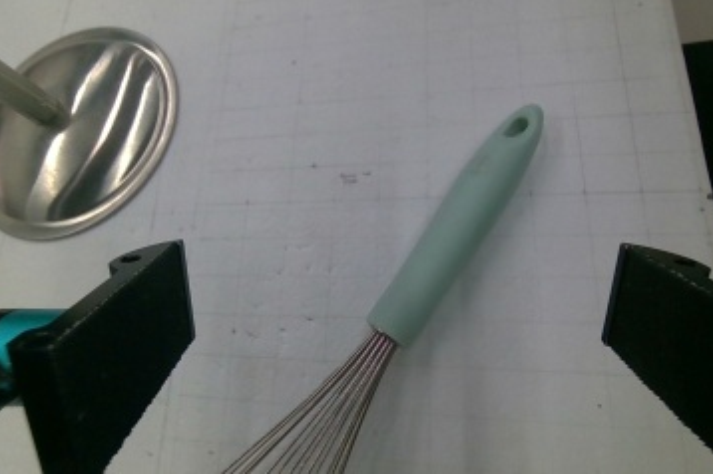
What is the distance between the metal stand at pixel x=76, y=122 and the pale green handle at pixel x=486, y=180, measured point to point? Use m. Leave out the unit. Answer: 0.241
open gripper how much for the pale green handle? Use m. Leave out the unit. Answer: 0.022
